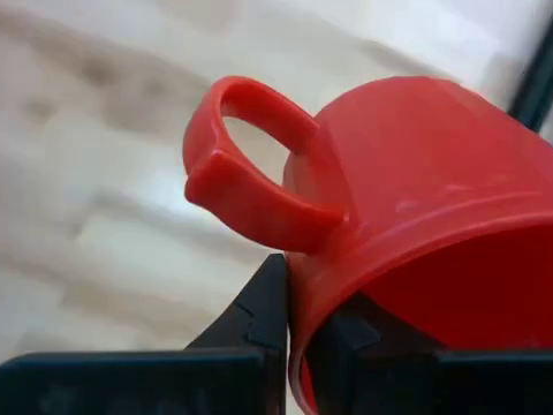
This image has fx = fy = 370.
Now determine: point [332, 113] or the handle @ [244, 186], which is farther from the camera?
point [332, 113]
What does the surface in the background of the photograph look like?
The background surface is pale, with a blurred pattern resembling light wood grain.
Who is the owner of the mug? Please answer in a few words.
The photograph cannot show this.
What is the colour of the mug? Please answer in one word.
Red
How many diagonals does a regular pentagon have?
A regular pentagon has five diagonals.
